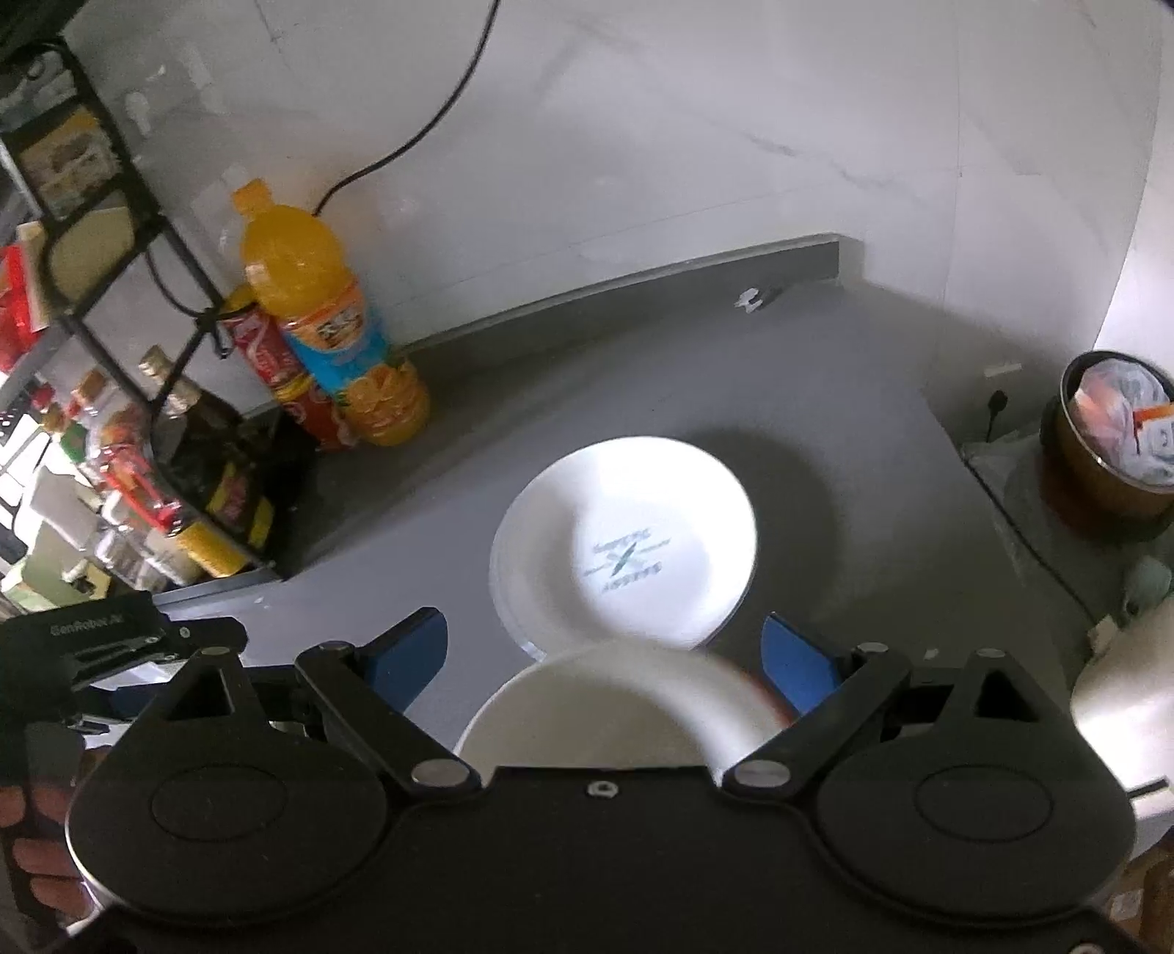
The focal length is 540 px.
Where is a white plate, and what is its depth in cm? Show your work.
Location: (633, 538)
Endpoints: (490, 555), (756, 535)
Size in the image = √((756 − 490)² + (555 − 535)²) = 267 px
Real size ≈ 17.9 cm
Depth = focal length × real size ÷ size in the image = 540 × 17.9 ÷ 267 = 36.2 cm
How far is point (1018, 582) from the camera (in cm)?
29.1
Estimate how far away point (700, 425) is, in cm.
43.3
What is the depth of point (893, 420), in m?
0.389
